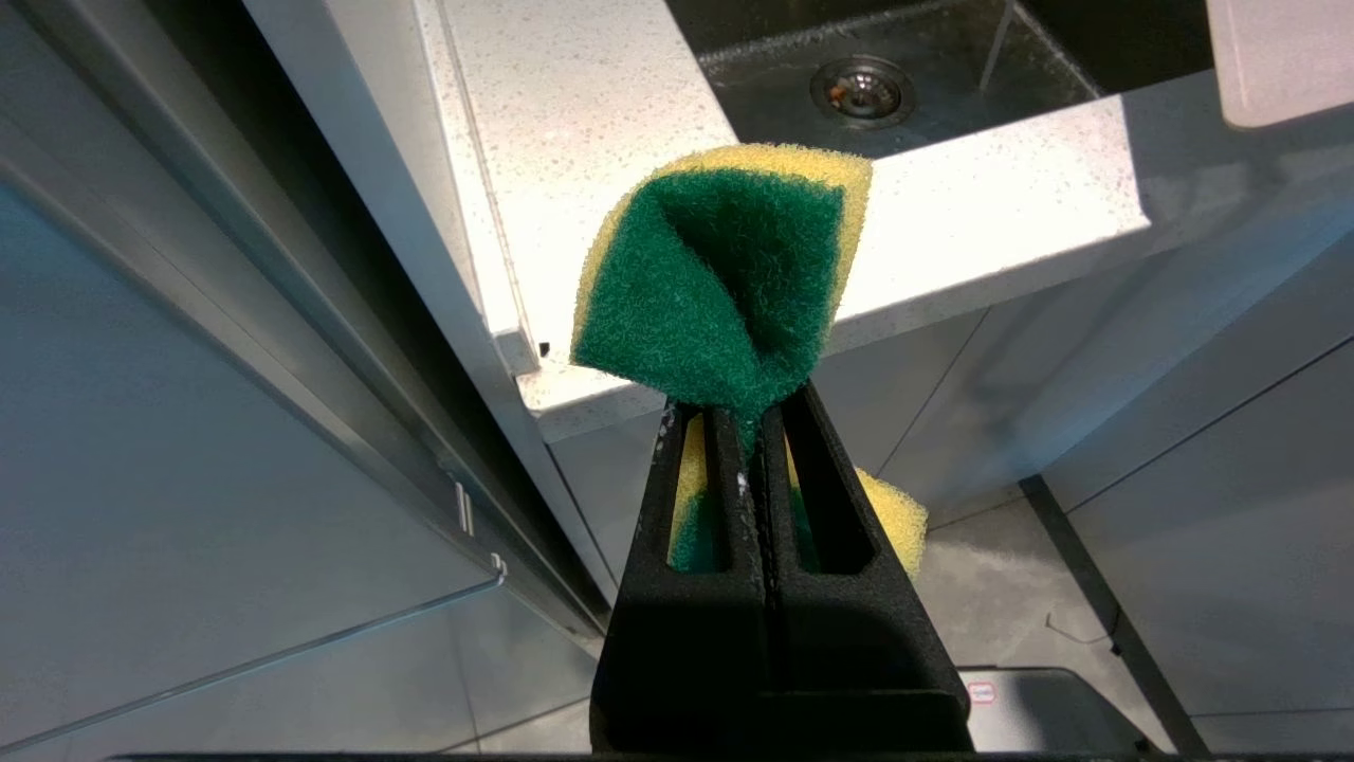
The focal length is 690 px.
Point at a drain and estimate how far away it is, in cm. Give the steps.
Location: (862, 91)
Edge pixels: (810, 92), (914, 92)
Span in pixels = 914 - 810 = 104 px
Physical span: about 11.8 cm
Depth = focal length * physical span / span in pixels = 690 * 11.8 / 104 = 78.3 cm
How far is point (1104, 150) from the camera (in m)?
0.413
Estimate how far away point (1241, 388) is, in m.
0.719
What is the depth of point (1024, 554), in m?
1.171
